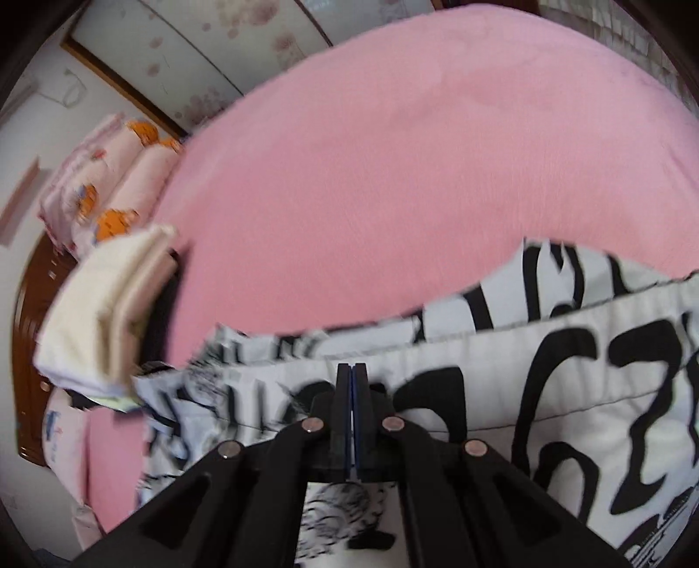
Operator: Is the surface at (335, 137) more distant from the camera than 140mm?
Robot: yes
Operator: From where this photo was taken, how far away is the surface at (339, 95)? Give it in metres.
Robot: 0.410m
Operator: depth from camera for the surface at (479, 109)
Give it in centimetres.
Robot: 23.2cm
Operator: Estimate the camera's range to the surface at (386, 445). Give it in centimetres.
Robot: 7.4cm
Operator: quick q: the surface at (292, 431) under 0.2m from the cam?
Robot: yes
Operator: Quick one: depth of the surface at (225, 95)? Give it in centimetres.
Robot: 137.5cm
